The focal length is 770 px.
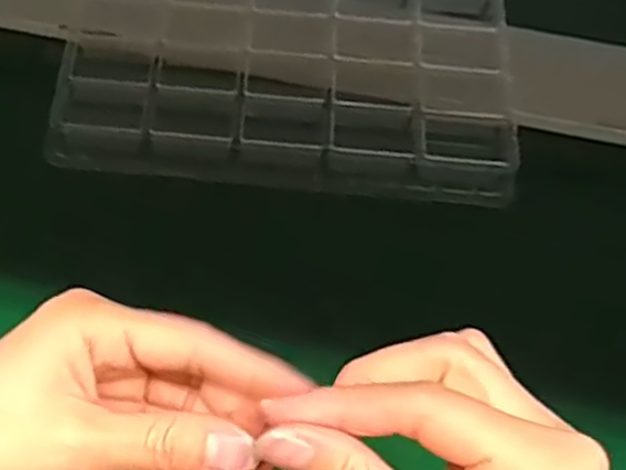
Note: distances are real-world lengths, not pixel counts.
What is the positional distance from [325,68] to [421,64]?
2.46 inches

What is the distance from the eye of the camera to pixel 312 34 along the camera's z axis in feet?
1.75

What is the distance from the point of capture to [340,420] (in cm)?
21.9

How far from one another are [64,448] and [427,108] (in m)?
0.37

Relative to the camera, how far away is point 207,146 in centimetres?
50.3

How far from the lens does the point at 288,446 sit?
21.7cm

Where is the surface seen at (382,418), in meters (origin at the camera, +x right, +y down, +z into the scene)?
(0.019, 0.052, 0.220)

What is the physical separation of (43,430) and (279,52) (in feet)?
1.21

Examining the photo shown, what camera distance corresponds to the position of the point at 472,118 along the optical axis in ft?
1.72

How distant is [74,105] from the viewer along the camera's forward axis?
1.622 feet

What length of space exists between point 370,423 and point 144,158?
1.094 ft

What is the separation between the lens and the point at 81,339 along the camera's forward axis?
23.1cm

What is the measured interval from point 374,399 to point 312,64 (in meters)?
0.35

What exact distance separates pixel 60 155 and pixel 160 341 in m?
0.29

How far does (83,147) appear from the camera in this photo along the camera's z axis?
493 millimetres

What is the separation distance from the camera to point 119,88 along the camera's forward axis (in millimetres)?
504

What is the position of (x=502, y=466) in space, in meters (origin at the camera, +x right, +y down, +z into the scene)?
(0.049, 0.062, 0.211)

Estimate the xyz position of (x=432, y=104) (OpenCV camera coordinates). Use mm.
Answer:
(72, -81, 528)
